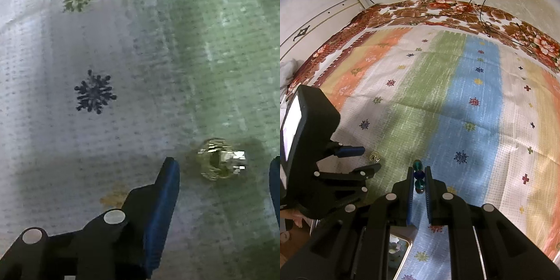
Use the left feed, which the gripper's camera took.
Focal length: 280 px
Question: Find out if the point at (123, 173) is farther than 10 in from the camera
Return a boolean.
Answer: False

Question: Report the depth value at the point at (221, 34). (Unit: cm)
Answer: 13.4 cm

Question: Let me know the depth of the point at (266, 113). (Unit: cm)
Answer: 12.7 cm

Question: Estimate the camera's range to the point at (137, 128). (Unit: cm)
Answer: 13.8 cm

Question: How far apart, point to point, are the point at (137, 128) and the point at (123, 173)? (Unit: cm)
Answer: 2.3 cm

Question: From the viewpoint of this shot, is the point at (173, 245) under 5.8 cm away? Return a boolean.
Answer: False

